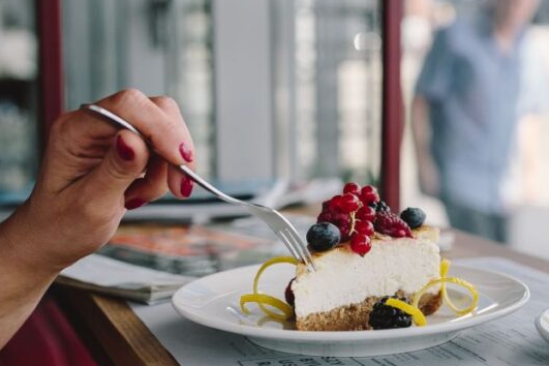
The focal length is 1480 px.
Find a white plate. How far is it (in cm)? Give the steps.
Position in the image: (365, 342)
Edge pixels: (175, 307), (515, 310)
Apparent size = √((515 - 175)² + (310 - 307)²) = 340 px
True size ≈ 18.8 cm
Distance from the camera = focal length × true size / apparent size = 1480 × 18.8 / 340 = 81.8 cm
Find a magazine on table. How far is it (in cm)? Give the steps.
Position in the image: (172, 256)
Edge pixels: (57, 280), (309, 225)
Apparent size = √((309 - 57)² + (280 - 225)²) = 258 px
True size ≈ 18.9 cm
Distance from the camera = focal length × true size / apparent size = 1480 × 18.9 / 258 = 108.4 cm
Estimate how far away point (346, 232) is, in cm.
84.4
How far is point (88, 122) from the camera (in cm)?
83.6
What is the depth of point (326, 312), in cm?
82.7
